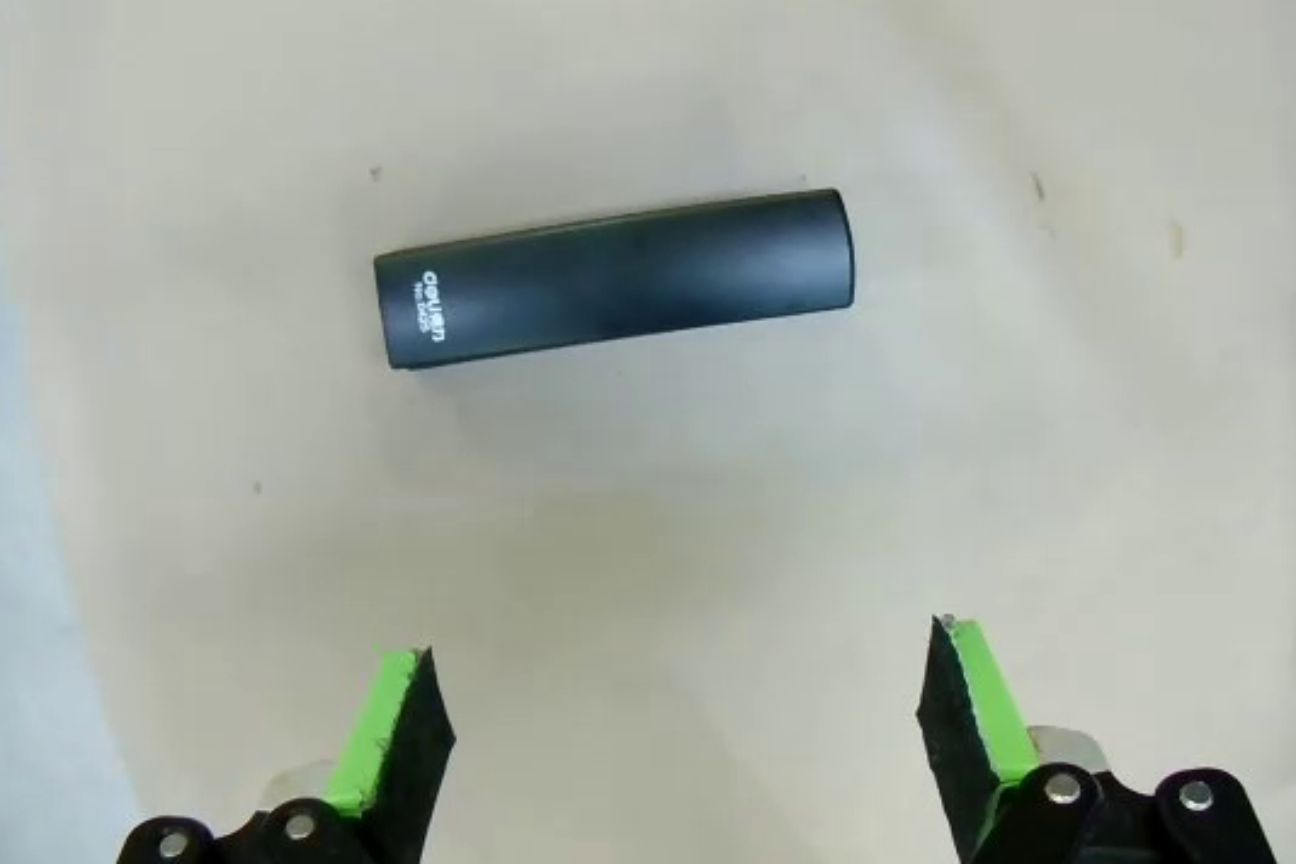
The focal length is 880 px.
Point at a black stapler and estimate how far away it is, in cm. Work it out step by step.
Location: (612, 280)
Edges: (379, 312), (852, 244)
Size in the image = √((852 - 379)² + (312 - 244)²) = 478 px
Real size ≈ 11.1 cm
Depth = focal length × real size / size in the image = 880 × 11.1 / 478 = 20.4 cm
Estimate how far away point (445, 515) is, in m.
0.246
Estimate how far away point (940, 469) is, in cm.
25.1
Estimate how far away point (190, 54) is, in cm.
22.6
